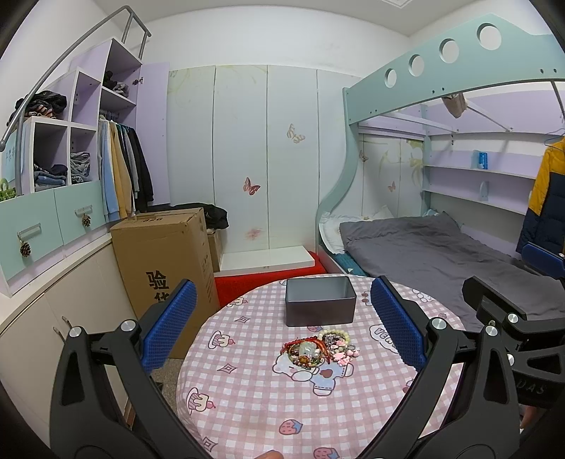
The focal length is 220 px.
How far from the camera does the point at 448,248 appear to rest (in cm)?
110.4

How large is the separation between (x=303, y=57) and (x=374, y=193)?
1.290 m

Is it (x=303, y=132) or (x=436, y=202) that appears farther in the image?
(x=436, y=202)

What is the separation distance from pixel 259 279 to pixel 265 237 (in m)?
0.406

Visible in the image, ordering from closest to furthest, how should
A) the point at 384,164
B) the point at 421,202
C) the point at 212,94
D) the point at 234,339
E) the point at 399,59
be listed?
the point at 234,339
the point at 399,59
the point at 212,94
the point at 384,164
the point at 421,202

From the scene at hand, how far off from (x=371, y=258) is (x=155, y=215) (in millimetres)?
1195

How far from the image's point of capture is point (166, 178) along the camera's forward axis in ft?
4.501

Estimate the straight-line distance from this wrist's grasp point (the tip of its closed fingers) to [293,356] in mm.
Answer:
289

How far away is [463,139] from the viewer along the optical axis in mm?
1267

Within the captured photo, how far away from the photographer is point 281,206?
1.634 meters

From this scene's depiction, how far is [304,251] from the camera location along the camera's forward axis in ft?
5.275

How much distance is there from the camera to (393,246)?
124.4cm

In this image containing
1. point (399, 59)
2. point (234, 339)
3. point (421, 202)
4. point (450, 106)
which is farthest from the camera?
point (421, 202)

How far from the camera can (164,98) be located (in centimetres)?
123.6

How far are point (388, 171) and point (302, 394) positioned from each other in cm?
184.4

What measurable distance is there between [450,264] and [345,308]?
94.2 centimetres

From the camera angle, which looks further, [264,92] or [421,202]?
[421,202]

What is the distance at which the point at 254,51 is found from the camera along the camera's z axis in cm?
132.9

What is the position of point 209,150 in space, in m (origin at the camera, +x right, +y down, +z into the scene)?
(-0.530, -0.480, 1.445)

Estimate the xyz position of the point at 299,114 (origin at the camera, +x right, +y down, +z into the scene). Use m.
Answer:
(0.114, -0.766, 1.499)

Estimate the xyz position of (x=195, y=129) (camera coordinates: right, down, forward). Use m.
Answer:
(-0.638, -0.635, 1.388)

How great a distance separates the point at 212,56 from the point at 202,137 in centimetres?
68.3

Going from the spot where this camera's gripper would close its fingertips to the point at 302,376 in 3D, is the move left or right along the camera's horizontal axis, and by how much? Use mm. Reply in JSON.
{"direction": "right", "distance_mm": 29}

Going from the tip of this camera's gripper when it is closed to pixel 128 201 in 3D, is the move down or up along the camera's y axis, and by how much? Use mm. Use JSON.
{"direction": "up", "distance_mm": 123}

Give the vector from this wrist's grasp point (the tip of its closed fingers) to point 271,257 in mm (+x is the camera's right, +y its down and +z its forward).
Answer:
(-86, 248, 1396)

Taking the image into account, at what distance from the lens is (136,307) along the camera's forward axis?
882 mm
